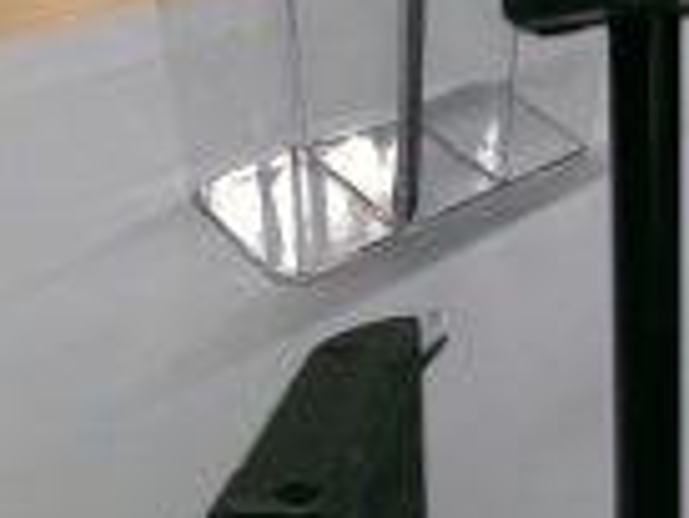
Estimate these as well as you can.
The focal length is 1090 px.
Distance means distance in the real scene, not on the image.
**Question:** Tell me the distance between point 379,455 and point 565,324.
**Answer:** approximately 23.4 centimetres

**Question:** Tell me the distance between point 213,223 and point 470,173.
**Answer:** approximately 8.1 centimetres

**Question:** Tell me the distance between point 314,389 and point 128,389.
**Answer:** approximately 21.1 centimetres

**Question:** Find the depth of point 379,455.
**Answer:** approximately 8.4 centimetres

